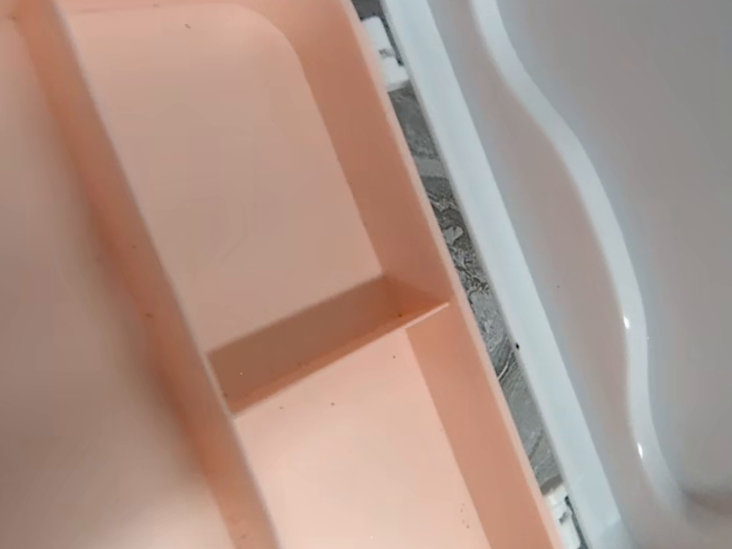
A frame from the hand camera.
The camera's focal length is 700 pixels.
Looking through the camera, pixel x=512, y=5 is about 20.0 cm away.
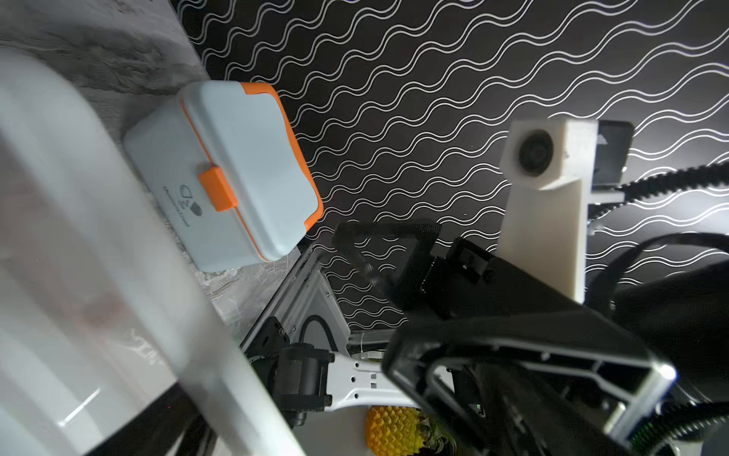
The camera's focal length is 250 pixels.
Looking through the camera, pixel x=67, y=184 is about 6.5 cm away.
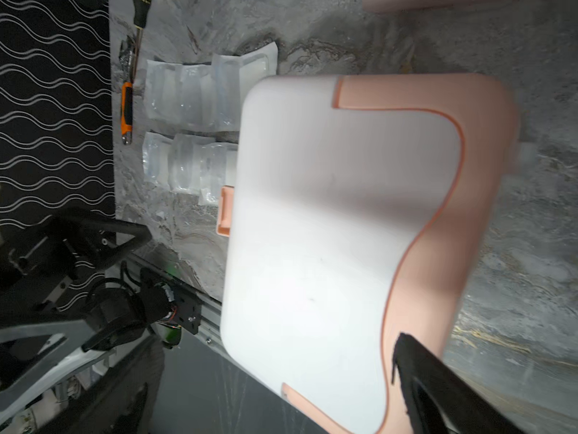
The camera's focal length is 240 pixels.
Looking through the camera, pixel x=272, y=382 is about 18.0 cm away.
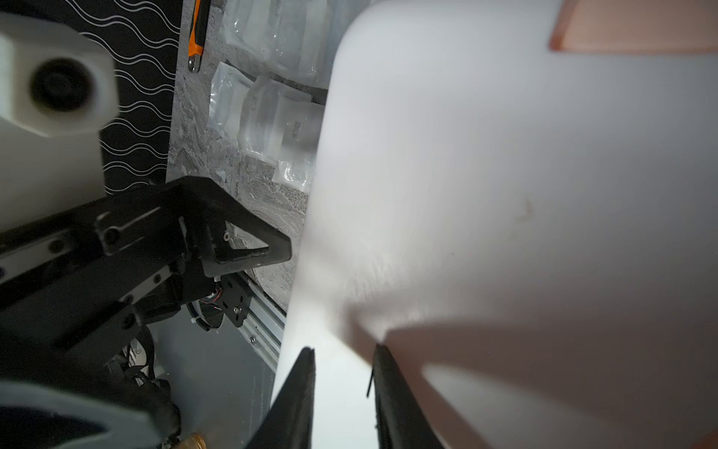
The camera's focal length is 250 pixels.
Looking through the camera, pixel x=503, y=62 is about 6.1 cm away.
